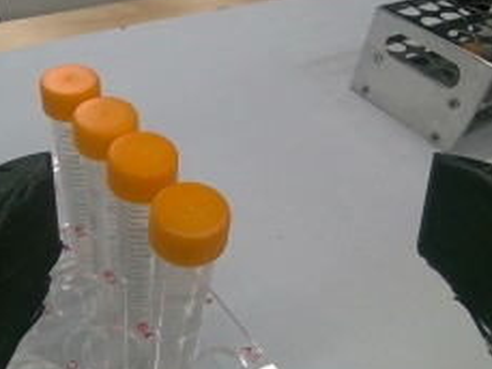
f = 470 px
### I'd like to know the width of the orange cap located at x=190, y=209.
2 centimeters

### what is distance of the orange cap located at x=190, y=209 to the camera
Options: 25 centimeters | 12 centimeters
12 centimeters

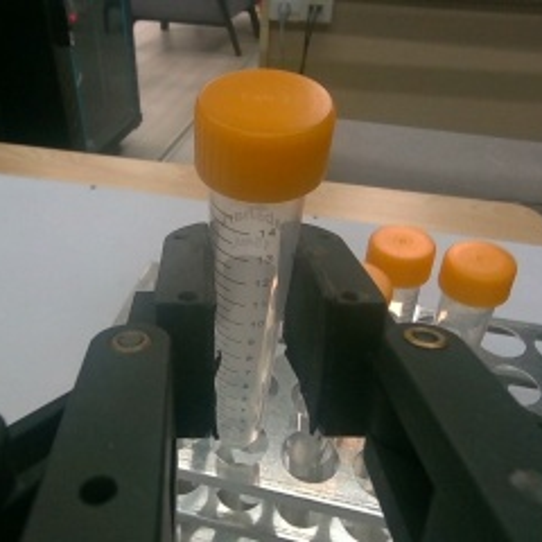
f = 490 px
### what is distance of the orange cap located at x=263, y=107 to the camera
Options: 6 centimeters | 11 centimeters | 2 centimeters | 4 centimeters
6 centimeters

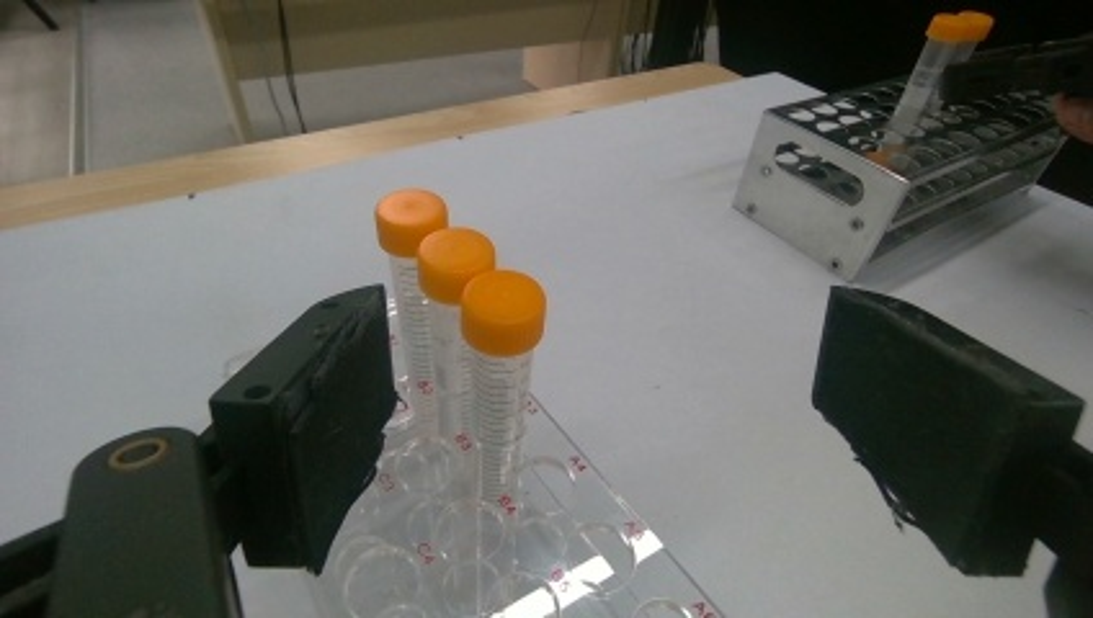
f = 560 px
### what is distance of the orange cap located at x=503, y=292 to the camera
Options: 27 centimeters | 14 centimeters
14 centimeters

